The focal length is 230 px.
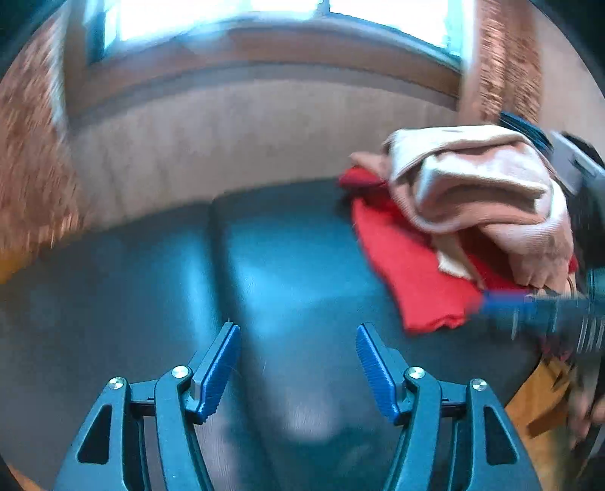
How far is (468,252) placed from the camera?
10.24 inches

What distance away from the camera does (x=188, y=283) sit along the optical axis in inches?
11.10

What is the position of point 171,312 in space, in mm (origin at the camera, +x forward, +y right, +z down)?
(249, -154, 66)

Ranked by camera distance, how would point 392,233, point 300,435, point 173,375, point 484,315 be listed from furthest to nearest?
1. point 392,233
2. point 484,315
3. point 300,435
4. point 173,375

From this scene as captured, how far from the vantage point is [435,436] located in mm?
40

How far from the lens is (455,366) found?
187 mm

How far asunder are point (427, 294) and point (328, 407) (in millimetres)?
168

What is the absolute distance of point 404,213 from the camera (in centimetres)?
36.2

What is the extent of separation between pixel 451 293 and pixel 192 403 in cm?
28.7

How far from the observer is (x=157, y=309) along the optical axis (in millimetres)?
251

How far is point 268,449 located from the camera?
0.482ft

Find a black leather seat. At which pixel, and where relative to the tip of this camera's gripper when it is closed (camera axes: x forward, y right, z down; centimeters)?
(295, 264), offset (17.1, -0.4, -2.6)

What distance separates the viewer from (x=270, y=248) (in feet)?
1.07

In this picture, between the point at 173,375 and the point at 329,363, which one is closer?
the point at 173,375

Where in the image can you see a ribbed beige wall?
[246,144]

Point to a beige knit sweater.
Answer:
(480, 189)

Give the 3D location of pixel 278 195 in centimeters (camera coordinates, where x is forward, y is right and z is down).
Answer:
(43.9, -3.9, -12.0)

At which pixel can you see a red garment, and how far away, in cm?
(408,272), 27.0 cm

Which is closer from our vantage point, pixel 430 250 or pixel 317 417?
pixel 317 417

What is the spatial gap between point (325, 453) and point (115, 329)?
28.2 centimetres

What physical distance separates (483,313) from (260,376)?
0.913 ft
